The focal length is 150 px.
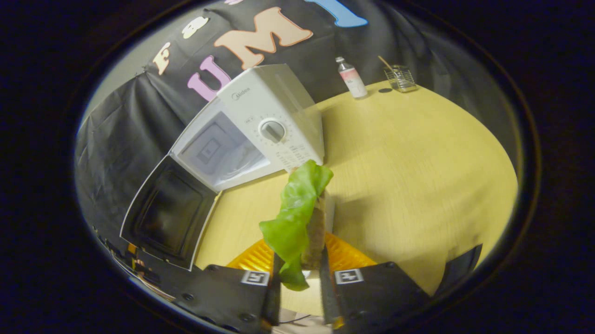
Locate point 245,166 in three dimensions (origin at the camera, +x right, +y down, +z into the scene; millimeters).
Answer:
(-149, -12, 393)

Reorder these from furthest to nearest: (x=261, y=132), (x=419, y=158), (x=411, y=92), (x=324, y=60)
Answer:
(x=324, y=60), (x=411, y=92), (x=261, y=132), (x=419, y=158)

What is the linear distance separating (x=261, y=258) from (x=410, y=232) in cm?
16.6

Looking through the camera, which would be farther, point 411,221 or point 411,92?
point 411,92

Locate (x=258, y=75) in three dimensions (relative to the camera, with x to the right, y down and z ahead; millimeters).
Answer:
(-61, -161, 174)

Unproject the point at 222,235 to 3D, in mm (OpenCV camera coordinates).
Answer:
(-191, 184, 302)

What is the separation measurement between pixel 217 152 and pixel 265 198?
35.5cm

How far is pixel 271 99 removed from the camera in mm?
204

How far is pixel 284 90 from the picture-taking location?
24.3cm

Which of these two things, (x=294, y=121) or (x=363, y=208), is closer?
(x=363, y=208)

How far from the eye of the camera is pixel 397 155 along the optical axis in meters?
0.219

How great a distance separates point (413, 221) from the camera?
134 mm

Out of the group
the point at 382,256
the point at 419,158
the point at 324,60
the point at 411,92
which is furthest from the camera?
the point at 324,60

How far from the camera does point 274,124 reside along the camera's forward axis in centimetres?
24.0

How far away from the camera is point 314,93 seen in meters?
0.568

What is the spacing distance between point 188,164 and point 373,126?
1.802ft

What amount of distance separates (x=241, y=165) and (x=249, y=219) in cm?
18.8

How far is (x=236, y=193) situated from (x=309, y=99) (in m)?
0.385

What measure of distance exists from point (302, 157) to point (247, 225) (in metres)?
0.201

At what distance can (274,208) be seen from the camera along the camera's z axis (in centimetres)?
28.5

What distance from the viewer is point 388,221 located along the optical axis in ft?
0.516

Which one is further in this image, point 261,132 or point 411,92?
point 411,92

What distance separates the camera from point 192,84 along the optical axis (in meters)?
0.537
